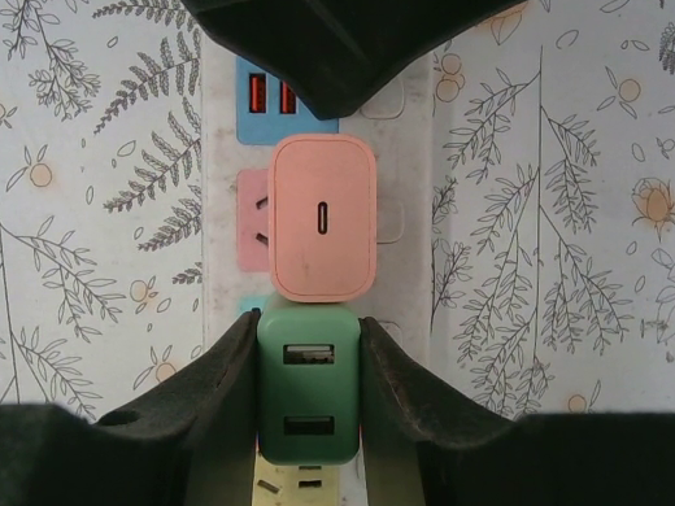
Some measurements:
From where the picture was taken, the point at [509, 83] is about 20.9 cm away.
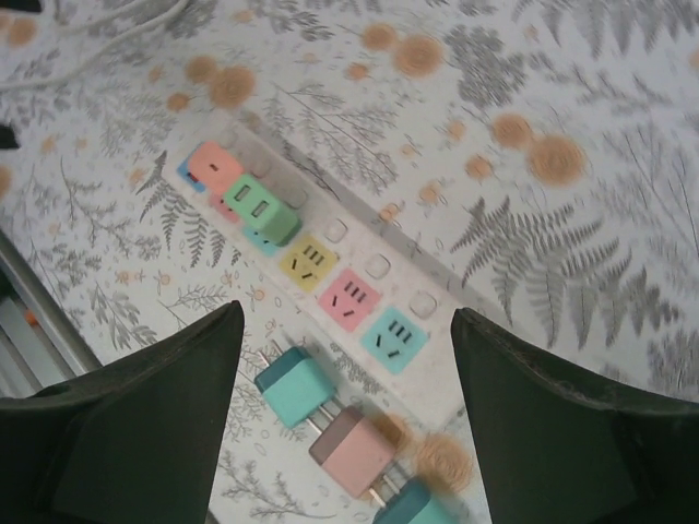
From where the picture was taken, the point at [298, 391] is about 30.0 cm away.
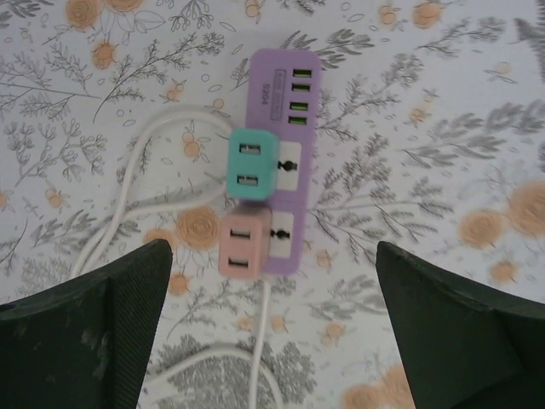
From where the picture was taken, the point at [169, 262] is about 15.1 cm away.
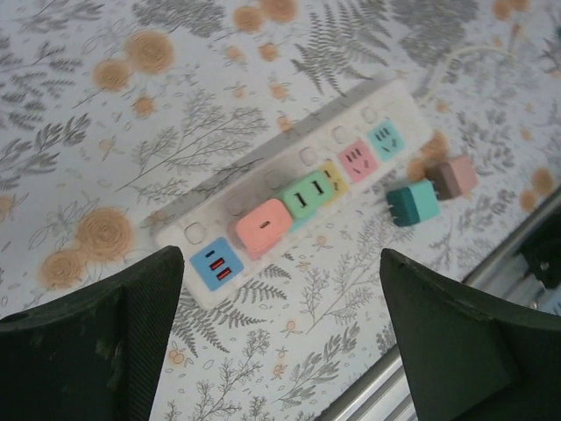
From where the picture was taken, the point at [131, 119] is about 30.7 cm away.
